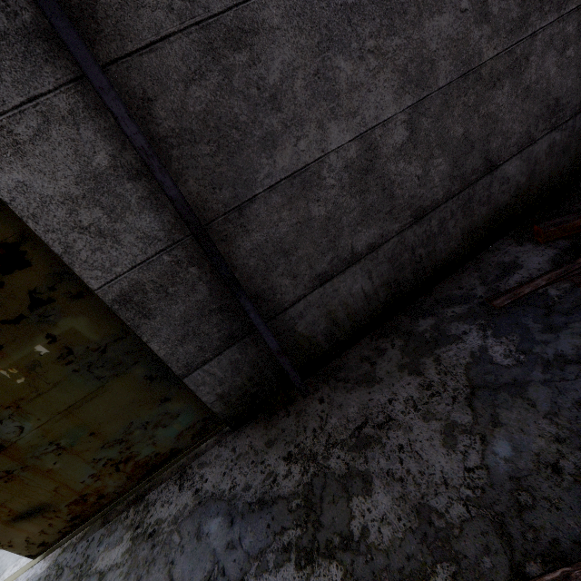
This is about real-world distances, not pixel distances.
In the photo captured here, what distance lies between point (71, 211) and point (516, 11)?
512cm

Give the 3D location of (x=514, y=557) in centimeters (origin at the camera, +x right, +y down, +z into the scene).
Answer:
(159, 190, 206)

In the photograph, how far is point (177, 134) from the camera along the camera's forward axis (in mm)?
2451

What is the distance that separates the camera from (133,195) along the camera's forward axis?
8.15ft

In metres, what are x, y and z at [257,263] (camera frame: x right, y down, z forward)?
(-0.36, -0.29, 3.16)

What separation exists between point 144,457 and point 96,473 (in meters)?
0.54

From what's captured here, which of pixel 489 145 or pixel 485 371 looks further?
pixel 489 145

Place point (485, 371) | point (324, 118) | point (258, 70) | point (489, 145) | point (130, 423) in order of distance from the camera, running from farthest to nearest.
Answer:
point (489, 145) > point (130, 423) > point (485, 371) > point (324, 118) > point (258, 70)

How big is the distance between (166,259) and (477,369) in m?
3.48

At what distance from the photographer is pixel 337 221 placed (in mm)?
3361

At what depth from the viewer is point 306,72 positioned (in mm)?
2668

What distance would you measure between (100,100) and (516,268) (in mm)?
5095

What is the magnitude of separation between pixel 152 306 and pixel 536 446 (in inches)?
145

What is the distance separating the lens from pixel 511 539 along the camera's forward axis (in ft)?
7.00

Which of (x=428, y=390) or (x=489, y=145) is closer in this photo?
(x=428, y=390)

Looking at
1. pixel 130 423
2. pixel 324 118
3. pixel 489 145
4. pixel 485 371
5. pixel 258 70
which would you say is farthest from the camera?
pixel 489 145

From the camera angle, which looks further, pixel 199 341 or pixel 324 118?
pixel 199 341

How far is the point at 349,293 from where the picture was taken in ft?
12.6

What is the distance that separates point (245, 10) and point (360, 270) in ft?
9.04

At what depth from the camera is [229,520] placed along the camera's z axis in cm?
306

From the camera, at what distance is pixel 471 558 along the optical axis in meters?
2.14

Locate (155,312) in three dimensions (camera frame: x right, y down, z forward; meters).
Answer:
(-1.35, 0.22, 2.92)

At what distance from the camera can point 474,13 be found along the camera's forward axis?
3.11 m
